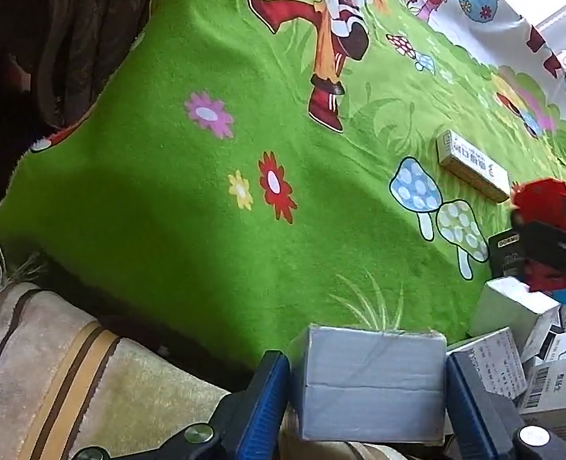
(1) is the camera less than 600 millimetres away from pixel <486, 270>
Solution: yes
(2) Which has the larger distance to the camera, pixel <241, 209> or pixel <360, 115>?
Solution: pixel <360, 115>
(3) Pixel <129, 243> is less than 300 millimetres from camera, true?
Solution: yes
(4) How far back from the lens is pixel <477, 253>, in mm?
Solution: 261 millimetres
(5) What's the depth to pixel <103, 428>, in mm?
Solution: 94 millimetres
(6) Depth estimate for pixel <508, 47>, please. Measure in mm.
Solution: 492 millimetres
